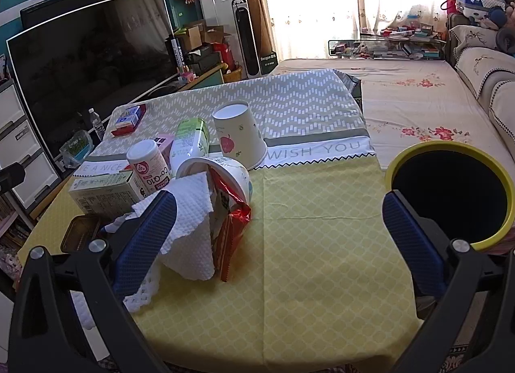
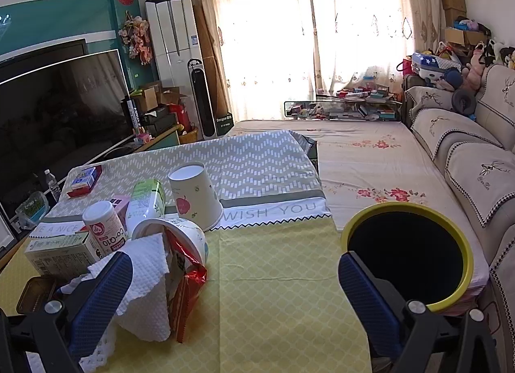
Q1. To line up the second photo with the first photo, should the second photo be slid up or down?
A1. up

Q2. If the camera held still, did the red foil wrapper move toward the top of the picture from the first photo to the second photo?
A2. no

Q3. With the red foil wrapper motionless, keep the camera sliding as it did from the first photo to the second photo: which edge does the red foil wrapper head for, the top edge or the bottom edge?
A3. the bottom edge

